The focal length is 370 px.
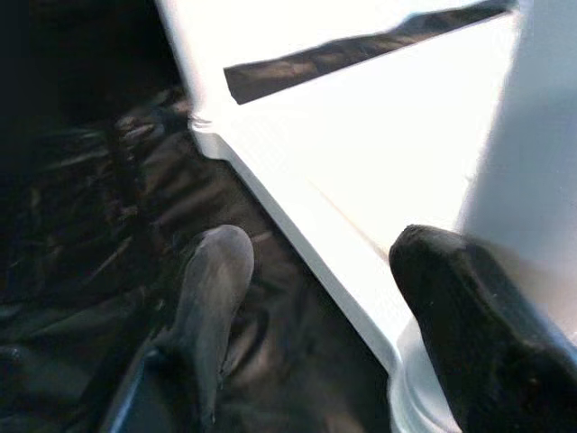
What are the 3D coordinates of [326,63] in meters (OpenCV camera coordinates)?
(0.041, -0.185, 0.438)

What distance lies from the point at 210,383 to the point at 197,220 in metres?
0.216

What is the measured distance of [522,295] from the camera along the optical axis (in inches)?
2.48

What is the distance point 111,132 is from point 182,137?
0.305 ft

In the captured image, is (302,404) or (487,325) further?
(302,404)

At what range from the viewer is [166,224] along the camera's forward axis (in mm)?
278

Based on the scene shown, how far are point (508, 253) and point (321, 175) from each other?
207 millimetres

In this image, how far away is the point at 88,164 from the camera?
36.2cm

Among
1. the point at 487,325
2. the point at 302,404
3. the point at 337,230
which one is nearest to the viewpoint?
the point at 487,325

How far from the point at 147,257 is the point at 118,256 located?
0.084ft

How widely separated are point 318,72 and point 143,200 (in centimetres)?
24.9

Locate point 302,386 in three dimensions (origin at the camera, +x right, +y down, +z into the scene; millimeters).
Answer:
(5, 86, 185)

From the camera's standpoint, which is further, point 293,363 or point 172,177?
point 172,177

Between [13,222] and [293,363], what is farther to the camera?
[13,222]

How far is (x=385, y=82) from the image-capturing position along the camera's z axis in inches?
14.46

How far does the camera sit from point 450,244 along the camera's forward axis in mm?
75

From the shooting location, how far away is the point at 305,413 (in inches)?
6.96

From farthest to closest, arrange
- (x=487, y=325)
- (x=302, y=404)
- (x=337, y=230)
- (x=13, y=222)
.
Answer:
(x=13, y=222), (x=337, y=230), (x=302, y=404), (x=487, y=325)

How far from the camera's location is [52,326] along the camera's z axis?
232 mm

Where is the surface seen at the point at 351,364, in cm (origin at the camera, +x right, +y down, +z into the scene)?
(3.0, 7.6, 18.8)

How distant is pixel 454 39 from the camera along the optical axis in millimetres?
411

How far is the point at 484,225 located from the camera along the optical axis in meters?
0.087

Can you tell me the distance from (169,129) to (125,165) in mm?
61
